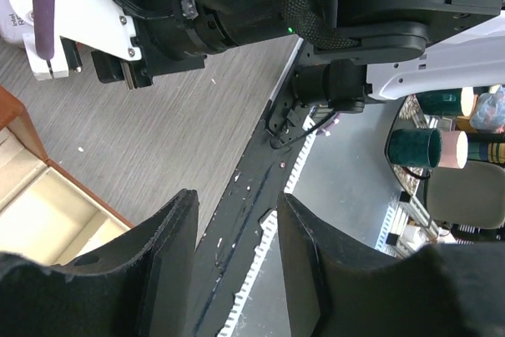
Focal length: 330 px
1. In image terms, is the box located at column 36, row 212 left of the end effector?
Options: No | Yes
Yes
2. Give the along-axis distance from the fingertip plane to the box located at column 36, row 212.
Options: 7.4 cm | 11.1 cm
7.4 cm
